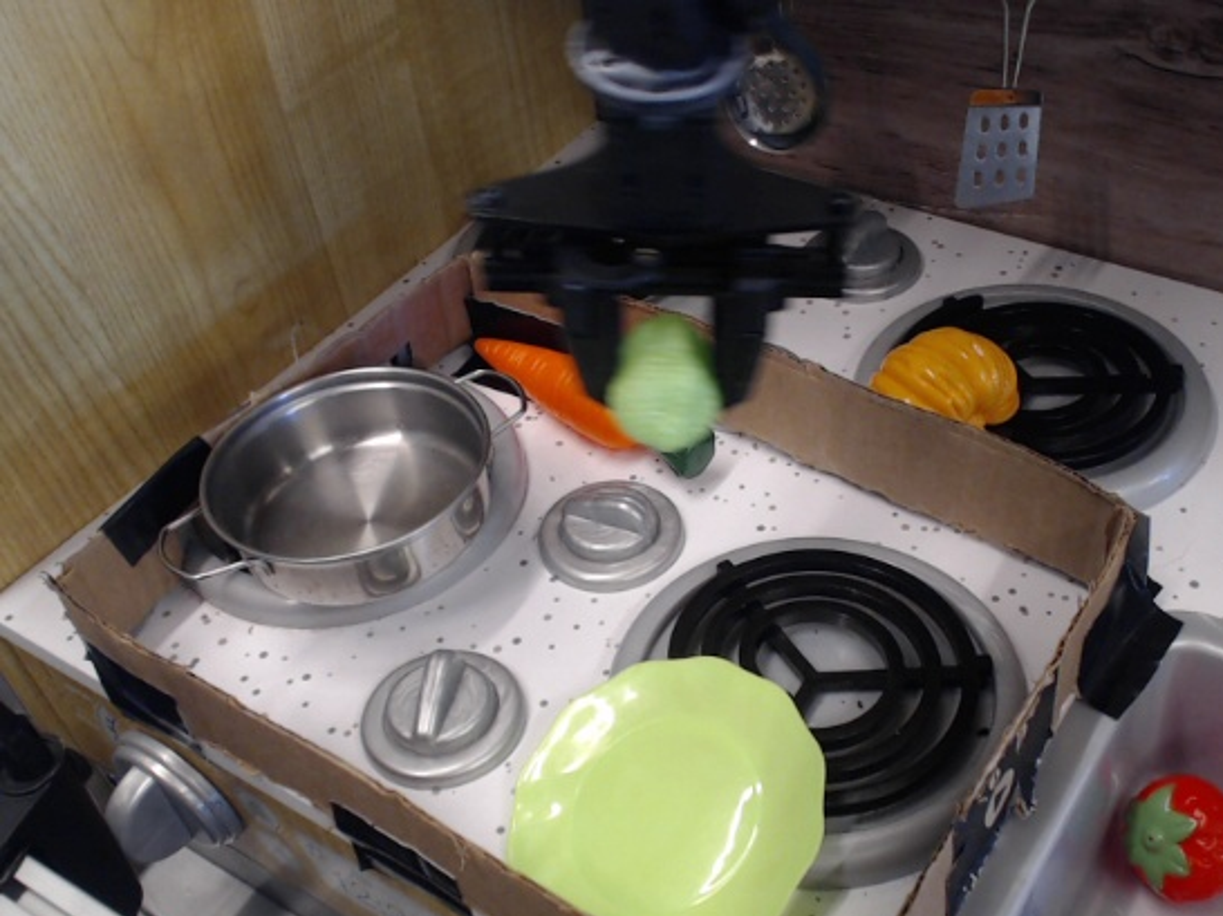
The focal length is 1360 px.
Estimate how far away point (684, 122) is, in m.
0.321
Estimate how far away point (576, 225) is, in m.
0.348
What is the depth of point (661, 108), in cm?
30.9
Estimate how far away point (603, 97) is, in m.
0.310
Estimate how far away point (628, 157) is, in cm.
33.0
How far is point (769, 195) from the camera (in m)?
0.355
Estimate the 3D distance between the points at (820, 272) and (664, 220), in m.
0.047
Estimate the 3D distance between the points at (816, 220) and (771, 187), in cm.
1.7
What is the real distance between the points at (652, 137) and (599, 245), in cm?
4.9
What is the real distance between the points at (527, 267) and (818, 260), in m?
0.078
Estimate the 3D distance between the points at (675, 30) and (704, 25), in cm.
1.0
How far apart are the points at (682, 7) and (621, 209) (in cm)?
6.0
